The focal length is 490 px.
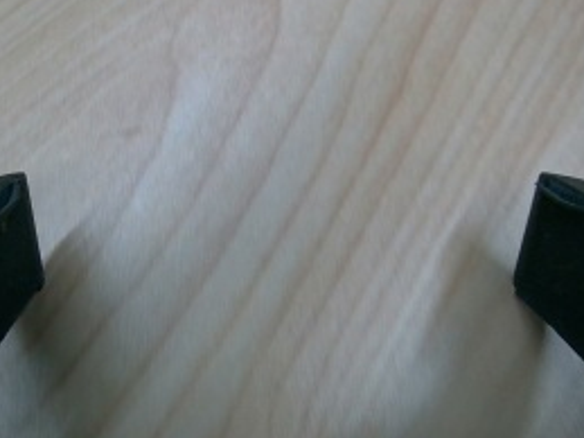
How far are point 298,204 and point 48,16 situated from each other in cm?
7.7

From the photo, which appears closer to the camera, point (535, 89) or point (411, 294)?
point (411, 294)

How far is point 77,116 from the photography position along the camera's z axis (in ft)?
0.339

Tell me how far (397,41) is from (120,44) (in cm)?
6.6

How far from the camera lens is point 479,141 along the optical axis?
11.0 centimetres

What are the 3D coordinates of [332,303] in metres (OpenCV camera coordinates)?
(0.007, 0.016, 0.094)

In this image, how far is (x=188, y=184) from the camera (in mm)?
100

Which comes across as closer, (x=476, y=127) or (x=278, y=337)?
(x=278, y=337)

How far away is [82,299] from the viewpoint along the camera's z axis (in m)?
0.090

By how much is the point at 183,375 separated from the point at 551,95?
0.101 meters

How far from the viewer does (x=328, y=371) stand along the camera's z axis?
9.0 cm

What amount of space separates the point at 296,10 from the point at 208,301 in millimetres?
74

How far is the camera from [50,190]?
9.6 cm

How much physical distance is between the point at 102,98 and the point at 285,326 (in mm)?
64

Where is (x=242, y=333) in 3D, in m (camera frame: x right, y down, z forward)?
(-0.009, 0.021, 0.091)

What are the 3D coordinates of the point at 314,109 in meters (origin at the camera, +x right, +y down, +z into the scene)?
(0.005, -0.024, 0.109)

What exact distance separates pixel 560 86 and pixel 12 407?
0.434 ft

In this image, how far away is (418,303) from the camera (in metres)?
0.096

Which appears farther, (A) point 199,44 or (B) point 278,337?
(A) point 199,44

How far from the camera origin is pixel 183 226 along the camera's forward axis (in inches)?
3.80

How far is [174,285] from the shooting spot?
92 mm
